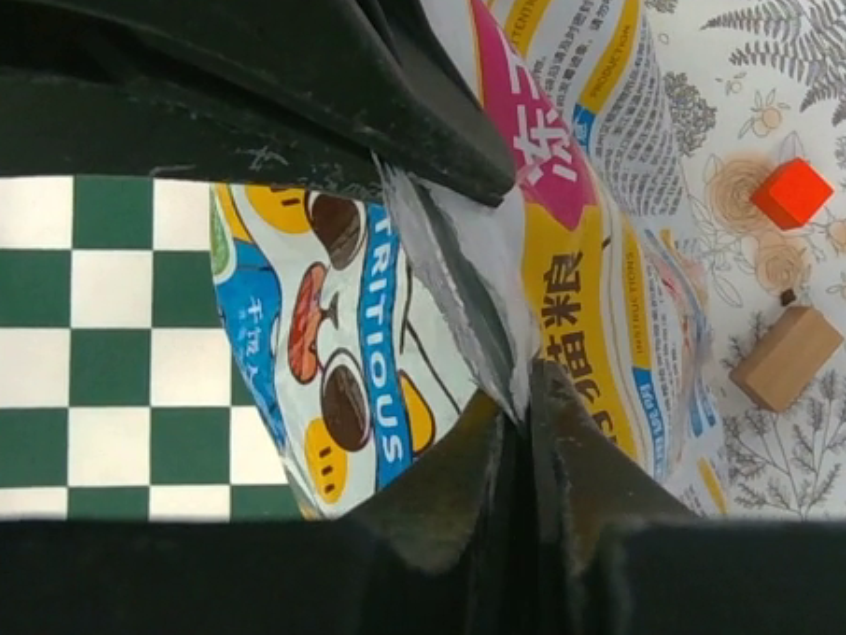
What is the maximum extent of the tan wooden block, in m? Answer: 0.054 meters
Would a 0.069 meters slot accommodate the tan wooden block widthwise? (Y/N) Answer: Y
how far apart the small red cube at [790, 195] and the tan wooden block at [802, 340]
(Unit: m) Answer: 0.071 meters
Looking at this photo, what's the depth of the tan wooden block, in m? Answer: 0.393 meters
